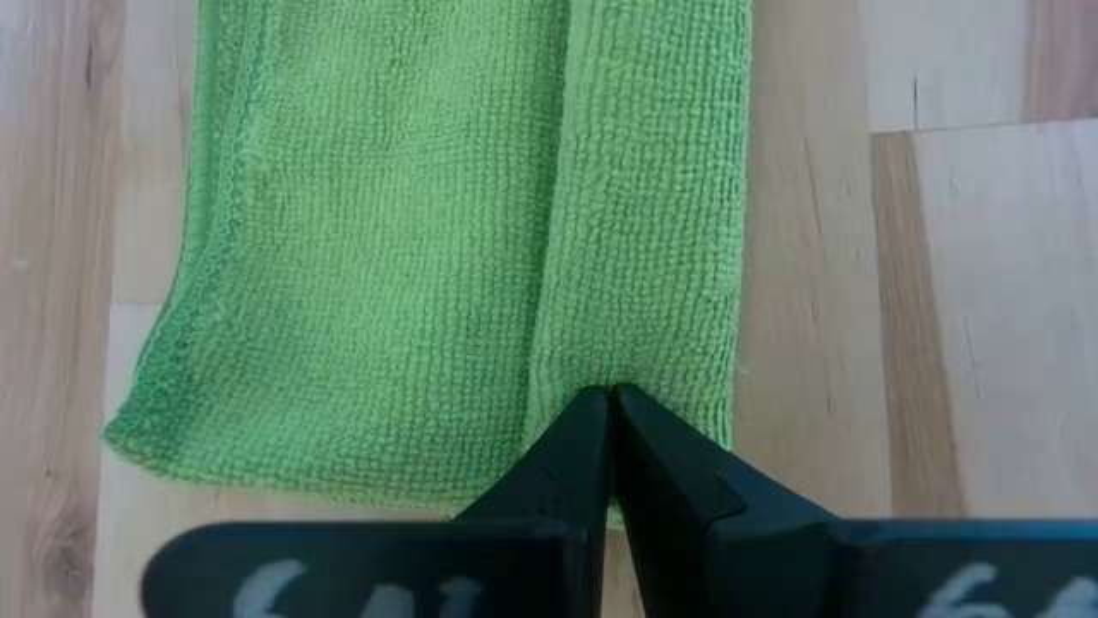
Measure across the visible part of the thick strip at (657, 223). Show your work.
Actual span ≈ 3.6 cm
Edge pixels: (553, 217), (741, 229)
Span in pixels = √((741 − 553)² + (229 − 217)²) = 188 px
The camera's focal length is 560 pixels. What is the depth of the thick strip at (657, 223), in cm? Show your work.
Depth = focal length × actual span ÷ span in pixels = 560 × 3.6 ÷ 188 = 10.7 cm
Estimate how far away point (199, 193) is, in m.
0.124
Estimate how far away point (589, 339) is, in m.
0.106
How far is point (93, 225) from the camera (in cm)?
13.2
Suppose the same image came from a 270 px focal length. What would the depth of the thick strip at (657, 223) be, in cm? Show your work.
Depth = focal length × actual span ÷ span in pixels = 270 × 3.6 ÷ 188 = 5.2 cm
